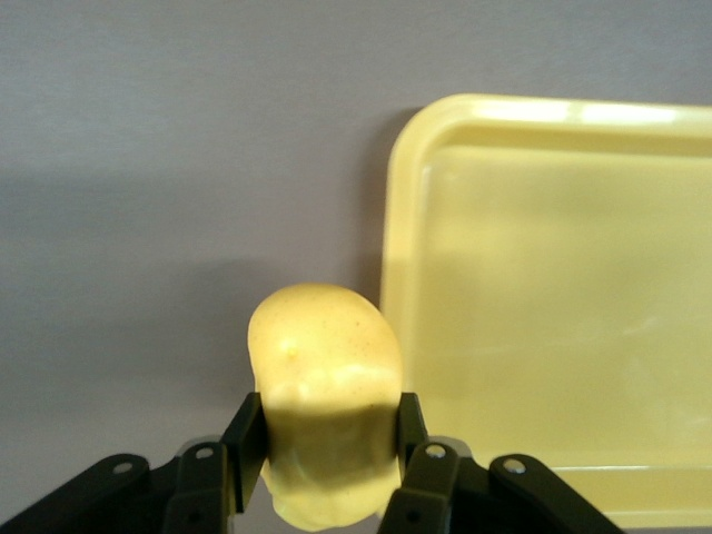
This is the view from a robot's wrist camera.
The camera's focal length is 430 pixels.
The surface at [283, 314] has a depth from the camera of 15.6 centimeters.
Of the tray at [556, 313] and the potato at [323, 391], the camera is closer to the potato.
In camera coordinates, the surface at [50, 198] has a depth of 23.0 centimeters.
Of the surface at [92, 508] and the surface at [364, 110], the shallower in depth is the surface at [92, 508].
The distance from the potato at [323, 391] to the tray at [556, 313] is 17.7 centimeters.
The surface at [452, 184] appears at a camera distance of 23.5 centimeters.
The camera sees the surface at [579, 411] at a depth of 28.1 centimeters.
